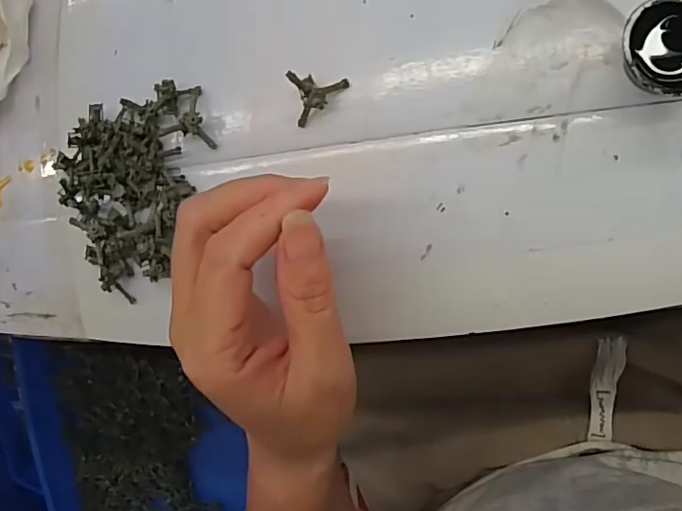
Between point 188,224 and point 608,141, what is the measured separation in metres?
0.166

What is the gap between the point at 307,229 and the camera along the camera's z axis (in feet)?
0.611

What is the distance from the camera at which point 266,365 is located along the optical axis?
0.660ft

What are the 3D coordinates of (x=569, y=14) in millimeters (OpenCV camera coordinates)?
(92, -100, 212)

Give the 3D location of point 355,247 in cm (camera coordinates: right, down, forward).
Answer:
(0.6, -0.4, 25.6)

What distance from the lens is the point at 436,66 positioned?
0.761ft

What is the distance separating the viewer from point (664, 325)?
1.215 feet

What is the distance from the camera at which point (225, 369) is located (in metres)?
0.188

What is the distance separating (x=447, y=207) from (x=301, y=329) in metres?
0.086

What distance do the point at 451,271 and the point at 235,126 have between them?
0.119m

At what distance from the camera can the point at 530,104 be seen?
222 millimetres

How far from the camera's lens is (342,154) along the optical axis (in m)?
0.250

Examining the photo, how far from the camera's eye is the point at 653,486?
25.7 centimetres

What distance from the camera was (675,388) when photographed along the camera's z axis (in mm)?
355

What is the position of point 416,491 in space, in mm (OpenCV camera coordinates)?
(44, 175, 405)
